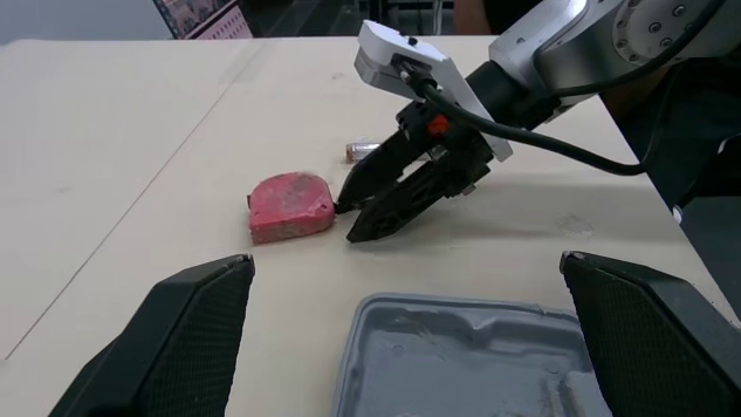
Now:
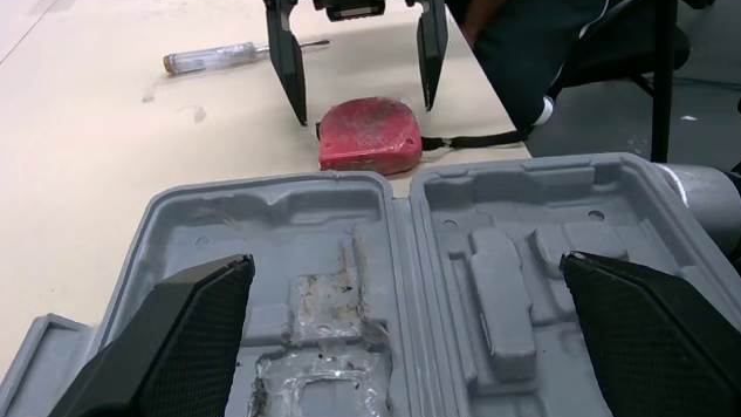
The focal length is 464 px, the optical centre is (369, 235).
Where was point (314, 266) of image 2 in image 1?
[517, 403]
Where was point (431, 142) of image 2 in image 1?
hidden
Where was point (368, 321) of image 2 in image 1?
out of view
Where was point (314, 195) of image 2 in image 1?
[518, 325]
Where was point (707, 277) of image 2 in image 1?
out of view
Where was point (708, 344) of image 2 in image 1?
on the gripper
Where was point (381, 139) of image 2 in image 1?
hidden
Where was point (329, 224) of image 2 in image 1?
[530, 358]
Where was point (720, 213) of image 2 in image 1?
out of view
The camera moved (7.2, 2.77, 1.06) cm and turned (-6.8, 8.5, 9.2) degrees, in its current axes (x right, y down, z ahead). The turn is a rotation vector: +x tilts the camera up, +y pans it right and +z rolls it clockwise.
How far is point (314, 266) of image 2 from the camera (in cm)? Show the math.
Same point in image 1: (517, 403)
Lens distortion: small
Corrected for the turn = (517, 403) rotated by (6.8, -8.5, -9.2) degrees = (460, 320)
Shift in x = 460 - 314 = 146 px
Pixels from centre = 460 - 369 = 91 px
Depth = (focal length · move right - pixels from centre · move ahead) / shift = (464 · 7.2 - 91 · 1.06) / 146 = (3340.8 - 96.46) / 146 = 3244.34 / 146 = 22.2 cm
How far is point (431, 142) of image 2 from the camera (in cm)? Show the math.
Same point in image 1: hidden, so can't triangulate
Depth ≈ 27.9 cm
